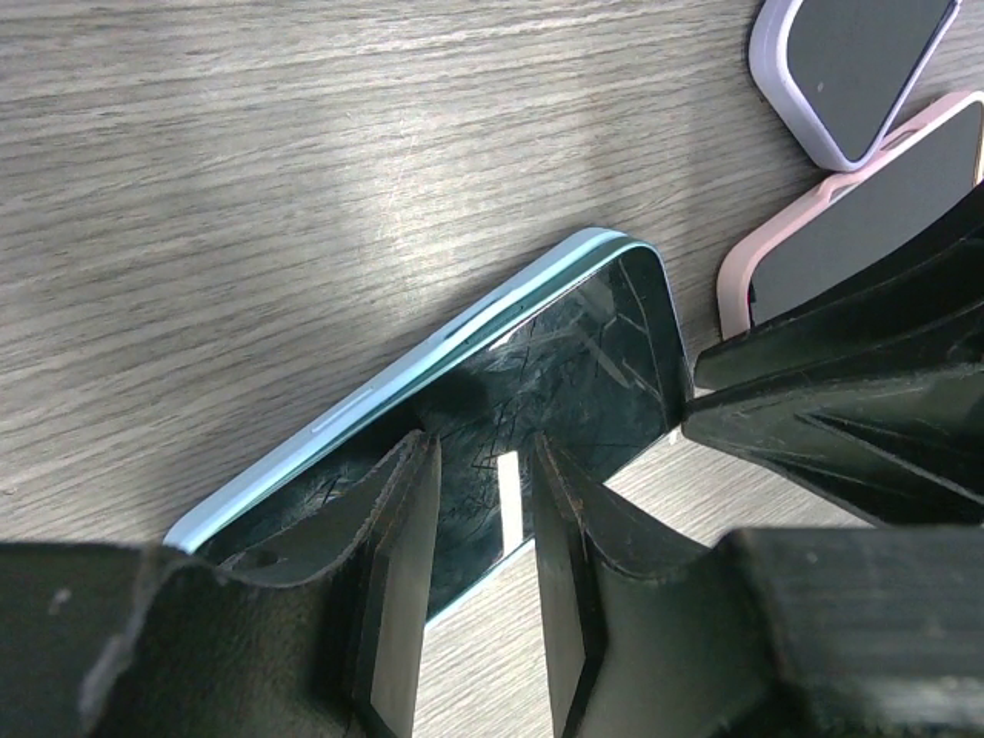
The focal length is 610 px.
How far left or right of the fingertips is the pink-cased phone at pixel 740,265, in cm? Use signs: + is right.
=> 8.6
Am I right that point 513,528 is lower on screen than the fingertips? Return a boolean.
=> True
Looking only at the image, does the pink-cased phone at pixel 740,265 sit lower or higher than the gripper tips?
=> Higher
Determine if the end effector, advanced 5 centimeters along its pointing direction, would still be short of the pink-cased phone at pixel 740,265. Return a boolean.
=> True
